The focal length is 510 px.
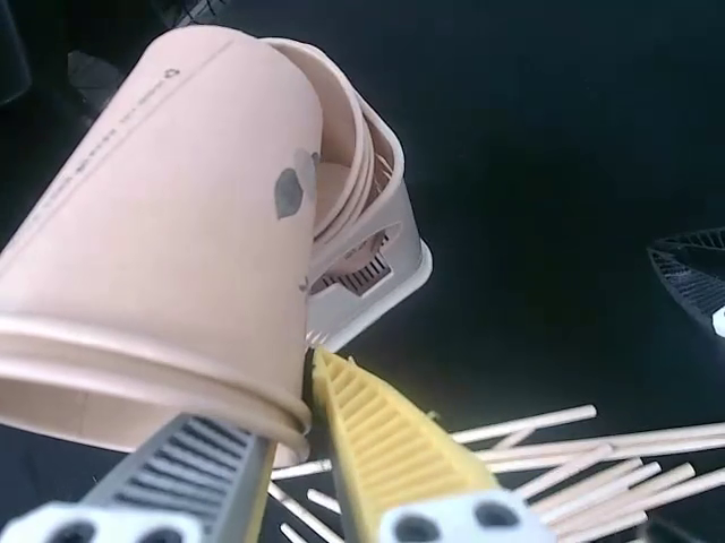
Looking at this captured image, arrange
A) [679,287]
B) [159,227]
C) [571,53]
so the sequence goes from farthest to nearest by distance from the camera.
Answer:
[571,53]
[679,287]
[159,227]

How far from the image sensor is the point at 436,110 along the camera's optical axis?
0.353 meters

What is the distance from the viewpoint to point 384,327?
0.330 m

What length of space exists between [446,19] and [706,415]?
0.297m

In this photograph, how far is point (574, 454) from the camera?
29.1 centimetres

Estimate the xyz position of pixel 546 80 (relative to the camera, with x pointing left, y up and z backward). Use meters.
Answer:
(-0.129, 0.121, -0.339)

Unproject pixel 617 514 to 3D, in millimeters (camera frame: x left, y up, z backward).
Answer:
(-145, -135, -280)

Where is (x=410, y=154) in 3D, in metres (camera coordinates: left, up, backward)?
(-0.042, 0.076, -0.352)

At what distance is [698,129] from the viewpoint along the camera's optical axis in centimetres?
31.1

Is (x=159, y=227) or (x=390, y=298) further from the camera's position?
(x=390, y=298)

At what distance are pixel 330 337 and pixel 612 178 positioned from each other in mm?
198

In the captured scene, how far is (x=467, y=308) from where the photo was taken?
0.321m

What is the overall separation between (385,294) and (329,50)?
199mm

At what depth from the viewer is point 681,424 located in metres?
0.283

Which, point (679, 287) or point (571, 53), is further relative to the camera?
point (571, 53)

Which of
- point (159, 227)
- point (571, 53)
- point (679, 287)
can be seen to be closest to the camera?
point (159, 227)

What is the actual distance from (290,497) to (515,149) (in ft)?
0.866

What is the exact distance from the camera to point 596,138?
324 mm

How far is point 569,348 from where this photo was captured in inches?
11.97

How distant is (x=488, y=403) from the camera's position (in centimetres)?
30.8

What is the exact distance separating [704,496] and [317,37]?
0.381 m

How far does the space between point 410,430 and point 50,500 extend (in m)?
0.370
